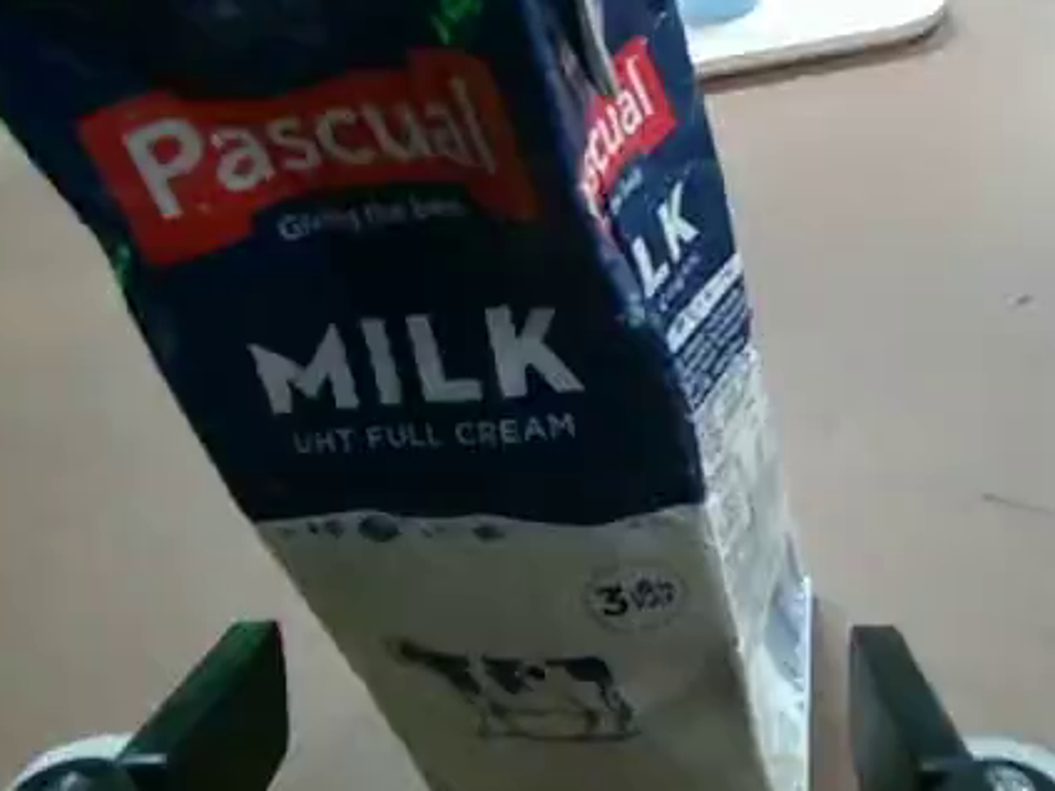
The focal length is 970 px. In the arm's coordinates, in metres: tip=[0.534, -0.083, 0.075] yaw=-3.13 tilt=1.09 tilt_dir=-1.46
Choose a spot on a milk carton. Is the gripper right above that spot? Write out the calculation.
Milk carton: at (451, 272)
Going straight down, the gripper lands at: (574, 634)
Error right in the picture ≈ 0.001 m
Error up in the picture ≈ 0.000 m
Picture right, in the arm's axes = (cos(yaw), sin(yaw)) = (cos(-3.13), sin(-3.13)) = (-1.000, -0.012)
Picture up, in the arm's axes = (-sin(yaw), cos(yaw)) = (0.012, -1.000)
Move = error right × picture right + error up × picture up = 0.001 × (-1.000, -0.012) + 0.000 × (0.012, -1.000) = (-0.001, 0.000) m
Target = tip + move = (0.534, -0.083) + (-0.001, 0.000) = (0.533, -0.083) m
Distance to move = √((-0.001)² + 0.000²) = 0.001 m
Lined up (within 0.02 m)? 0.001 < 0.02, so yes
